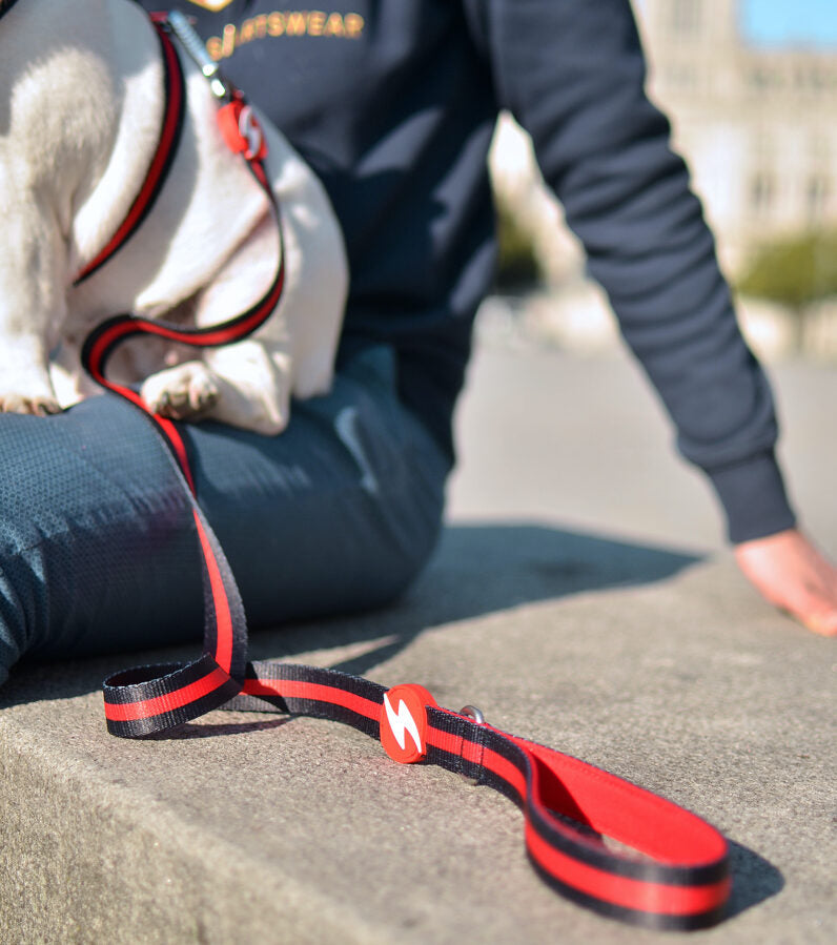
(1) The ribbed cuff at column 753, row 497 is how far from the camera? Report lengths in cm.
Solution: Looks like 116.5 centimeters.
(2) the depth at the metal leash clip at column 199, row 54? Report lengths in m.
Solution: Approximately 0.975 meters.
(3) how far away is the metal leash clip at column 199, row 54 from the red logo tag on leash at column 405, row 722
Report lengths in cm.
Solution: approx 45.5 centimeters
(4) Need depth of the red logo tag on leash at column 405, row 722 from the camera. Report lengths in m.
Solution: About 0.802 meters from the camera.
